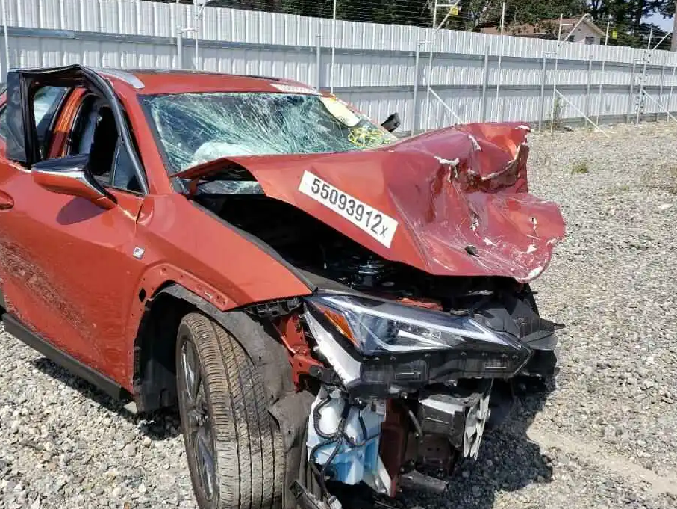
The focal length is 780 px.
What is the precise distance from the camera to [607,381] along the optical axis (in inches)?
184

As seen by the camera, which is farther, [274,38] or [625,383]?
[274,38]

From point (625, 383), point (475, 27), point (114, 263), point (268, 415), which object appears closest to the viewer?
point (268, 415)

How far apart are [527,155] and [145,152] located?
207 cm

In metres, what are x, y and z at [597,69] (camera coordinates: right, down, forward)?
(7.71, -5.52, 23.75)

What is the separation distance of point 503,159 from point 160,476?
2.35 meters

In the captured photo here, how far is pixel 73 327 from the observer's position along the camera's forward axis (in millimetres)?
3738

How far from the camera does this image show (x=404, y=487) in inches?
114

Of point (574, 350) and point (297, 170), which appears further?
point (574, 350)

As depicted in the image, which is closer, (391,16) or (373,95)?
(373,95)

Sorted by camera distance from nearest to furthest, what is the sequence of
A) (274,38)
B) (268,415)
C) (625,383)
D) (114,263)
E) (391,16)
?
1. (268,415)
2. (114,263)
3. (625,383)
4. (274,38)
5. (391,16)

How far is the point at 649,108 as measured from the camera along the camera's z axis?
89.5 ft

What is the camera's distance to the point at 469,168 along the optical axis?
3825 mm

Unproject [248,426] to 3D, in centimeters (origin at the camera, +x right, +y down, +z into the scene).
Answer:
(-32, 62, 281)

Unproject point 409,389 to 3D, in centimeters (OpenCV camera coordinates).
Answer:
(24, 45, 263)

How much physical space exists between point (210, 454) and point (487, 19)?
37.5 metres

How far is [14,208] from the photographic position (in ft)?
13.6

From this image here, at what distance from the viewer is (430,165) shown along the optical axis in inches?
134

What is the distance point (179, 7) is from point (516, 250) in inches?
383

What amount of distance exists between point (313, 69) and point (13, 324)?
35.6ft

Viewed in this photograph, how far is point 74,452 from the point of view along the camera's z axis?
145 inches

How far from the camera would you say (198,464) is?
3171mm

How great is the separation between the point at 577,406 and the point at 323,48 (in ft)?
36.8
